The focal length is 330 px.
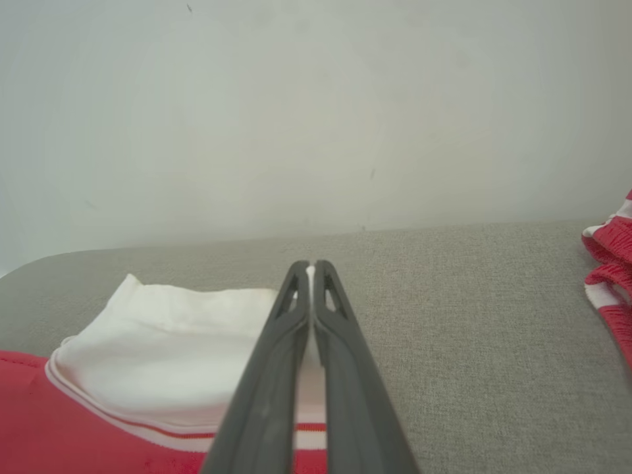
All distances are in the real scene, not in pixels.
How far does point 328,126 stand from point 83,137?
1.373 ft

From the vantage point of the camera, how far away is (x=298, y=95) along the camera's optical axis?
1.329 feet

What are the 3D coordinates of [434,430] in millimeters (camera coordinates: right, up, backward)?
(57, -92, -153)

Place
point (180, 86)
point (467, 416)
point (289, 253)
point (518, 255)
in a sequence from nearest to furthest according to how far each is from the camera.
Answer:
point (467, 416), point (518, 255), point (289, 253), point (180, 86)

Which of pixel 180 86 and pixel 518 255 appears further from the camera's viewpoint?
pixel 180 86

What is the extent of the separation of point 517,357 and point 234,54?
0.42 metres

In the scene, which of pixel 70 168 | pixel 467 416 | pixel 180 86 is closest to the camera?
pixel 467 416

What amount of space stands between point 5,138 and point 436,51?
0.74 m

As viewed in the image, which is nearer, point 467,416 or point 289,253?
point 467,416

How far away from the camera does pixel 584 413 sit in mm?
142

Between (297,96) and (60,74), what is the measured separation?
0.37 metres

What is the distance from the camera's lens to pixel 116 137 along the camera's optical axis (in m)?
0.52

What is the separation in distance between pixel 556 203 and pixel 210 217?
510mm

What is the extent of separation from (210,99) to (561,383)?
465 millimetres

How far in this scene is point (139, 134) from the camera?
502 millimetres

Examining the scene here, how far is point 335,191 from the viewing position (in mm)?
471

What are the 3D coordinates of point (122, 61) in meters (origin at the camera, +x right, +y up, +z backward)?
(-0.265, 0.240, -0.439)

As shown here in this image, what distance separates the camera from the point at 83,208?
0.64 m

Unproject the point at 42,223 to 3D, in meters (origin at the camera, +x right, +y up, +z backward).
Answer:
(-0.598, 0.029, -0.705)

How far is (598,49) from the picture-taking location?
299mm

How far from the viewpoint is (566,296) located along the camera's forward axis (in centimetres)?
19.7

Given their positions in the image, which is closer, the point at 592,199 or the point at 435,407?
the point at 435,407

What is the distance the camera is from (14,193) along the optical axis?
670mm
